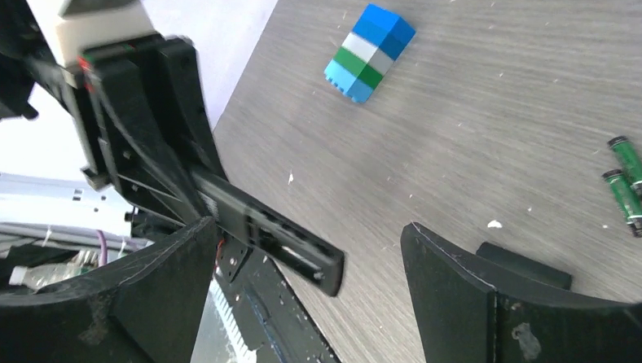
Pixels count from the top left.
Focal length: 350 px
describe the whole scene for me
The camera looks over a brownish wood-grain surface, with two black gripper fingers poking in from the bottom edge. On the surface are a blue, white and green block stack near the top, two dark green battery-like cylinders at the right edge and a black block partly hidden behind the right finger. Blurry black mechanical hardware fills much of the left side, with white surfaces and some clutter behind it.

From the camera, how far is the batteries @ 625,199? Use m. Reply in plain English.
The batteries @ 625,199 lie at roughly 0.216 m from the camera.

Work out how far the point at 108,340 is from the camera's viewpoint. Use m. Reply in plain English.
Along the camera's viewing axis, the point at 108,340 is 0.069 m out.

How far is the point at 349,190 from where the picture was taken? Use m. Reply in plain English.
Along the camera's viewing axis, the point at 349,190 is 0.400 m out.

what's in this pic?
A wrist or gripper camera view of a wooden surface with a stack of blue, white and green blocks, two dark green cylinders and a black block, with blurry black gripper-like hardware on the left.

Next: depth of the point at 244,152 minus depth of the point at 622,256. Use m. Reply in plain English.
The depth offset of the point at 244,152 relative to the point at 622,256 is 0.396 m.

